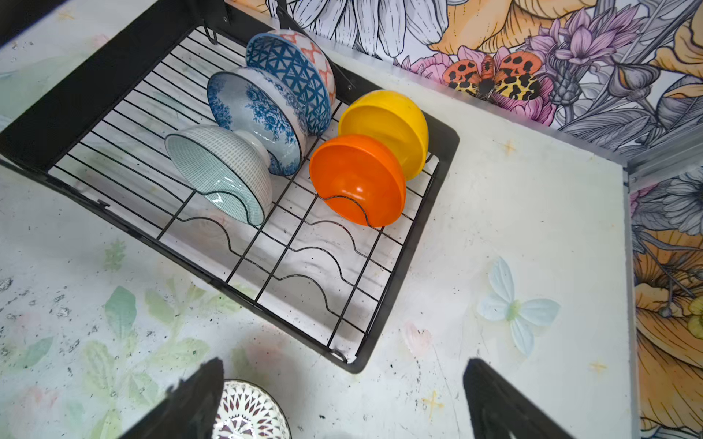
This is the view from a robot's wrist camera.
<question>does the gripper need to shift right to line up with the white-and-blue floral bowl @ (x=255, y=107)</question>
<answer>No</answer>
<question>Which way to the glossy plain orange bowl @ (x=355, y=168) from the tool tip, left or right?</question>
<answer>Right</answer>
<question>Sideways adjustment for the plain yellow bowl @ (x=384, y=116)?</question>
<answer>0.048 m to the right</answer>
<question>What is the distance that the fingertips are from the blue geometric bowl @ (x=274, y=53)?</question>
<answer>Around 0.285 m</answer>
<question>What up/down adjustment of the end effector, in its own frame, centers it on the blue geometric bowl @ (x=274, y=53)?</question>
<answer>0.128 m up</answer>
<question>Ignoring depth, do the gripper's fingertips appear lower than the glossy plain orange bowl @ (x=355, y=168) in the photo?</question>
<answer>Yes</answer>
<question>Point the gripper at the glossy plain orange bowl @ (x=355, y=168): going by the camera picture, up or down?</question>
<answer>Up</answer>
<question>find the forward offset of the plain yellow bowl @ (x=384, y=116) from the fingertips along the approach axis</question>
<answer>Around 0.234 m</answer>
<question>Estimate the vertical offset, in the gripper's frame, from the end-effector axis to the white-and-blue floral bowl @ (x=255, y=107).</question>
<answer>0.080 m up</answer>
